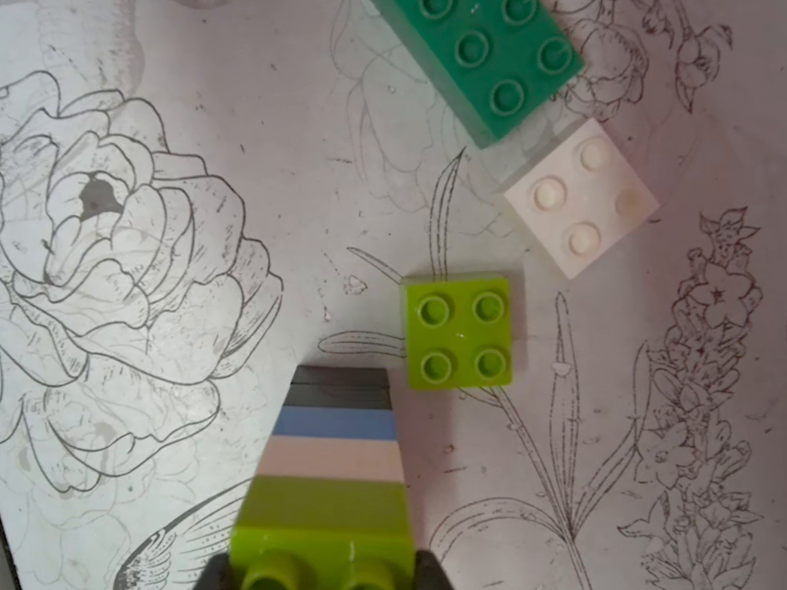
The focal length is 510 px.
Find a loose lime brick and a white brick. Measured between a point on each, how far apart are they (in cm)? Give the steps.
Loose lime brick: pixel (457, 331), depth ~ 15.6 cm
White brick: pixel (578, 206), depth ~ 14.9 cm
Gap across the image ~ 4.8 cm
Depth gap = 15.6 - 14.9 = 0.7 cm
Total distance = sqrt(gap across the image**2 + depth gap**2) = sqrt(4.8**2 + 0.7**2) = 4.9 cm
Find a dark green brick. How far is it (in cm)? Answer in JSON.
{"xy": [469, 10], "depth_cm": 14.4}
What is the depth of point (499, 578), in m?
0.186
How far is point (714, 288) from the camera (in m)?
0.167
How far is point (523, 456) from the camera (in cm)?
17.9
